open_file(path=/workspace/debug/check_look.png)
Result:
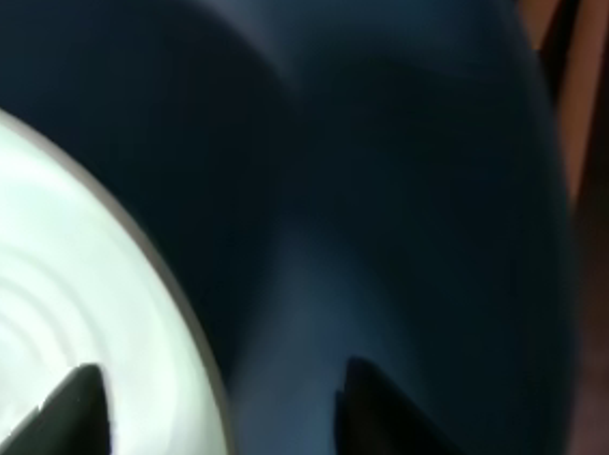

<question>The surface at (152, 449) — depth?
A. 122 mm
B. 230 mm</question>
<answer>A.</answer>
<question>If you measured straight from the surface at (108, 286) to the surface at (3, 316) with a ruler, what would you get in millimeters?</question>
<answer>21 mm.</answer>
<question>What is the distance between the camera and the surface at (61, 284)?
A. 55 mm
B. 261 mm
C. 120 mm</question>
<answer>C.</answer>
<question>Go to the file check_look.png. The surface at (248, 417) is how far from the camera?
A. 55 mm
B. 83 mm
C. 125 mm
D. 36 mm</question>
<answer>C.</answer>
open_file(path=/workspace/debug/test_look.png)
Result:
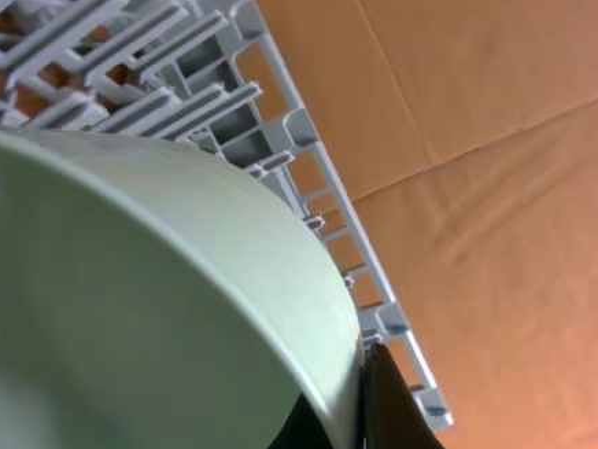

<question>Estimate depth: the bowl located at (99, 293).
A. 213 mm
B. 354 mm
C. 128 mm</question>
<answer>C.</answer>
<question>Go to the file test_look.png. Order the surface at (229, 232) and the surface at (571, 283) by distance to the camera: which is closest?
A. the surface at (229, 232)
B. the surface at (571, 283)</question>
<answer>A.</answer>
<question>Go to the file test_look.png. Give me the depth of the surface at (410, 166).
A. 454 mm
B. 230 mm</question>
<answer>A.</answer>
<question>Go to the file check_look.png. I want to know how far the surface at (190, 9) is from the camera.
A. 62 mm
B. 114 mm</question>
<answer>B.</answer>
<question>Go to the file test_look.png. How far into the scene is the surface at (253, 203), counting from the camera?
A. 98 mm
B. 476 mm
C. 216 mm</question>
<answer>A.</answer>
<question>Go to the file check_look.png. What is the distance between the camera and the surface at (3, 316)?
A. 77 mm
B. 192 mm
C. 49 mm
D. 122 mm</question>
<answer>D.</answer>
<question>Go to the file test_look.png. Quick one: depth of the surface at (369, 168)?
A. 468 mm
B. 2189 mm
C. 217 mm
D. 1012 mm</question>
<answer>A.</answer>
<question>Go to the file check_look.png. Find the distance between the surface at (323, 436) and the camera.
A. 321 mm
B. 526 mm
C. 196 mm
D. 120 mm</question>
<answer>D.</answer>
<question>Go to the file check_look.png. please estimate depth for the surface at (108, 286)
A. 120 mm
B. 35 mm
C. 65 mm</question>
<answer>A.</answer>
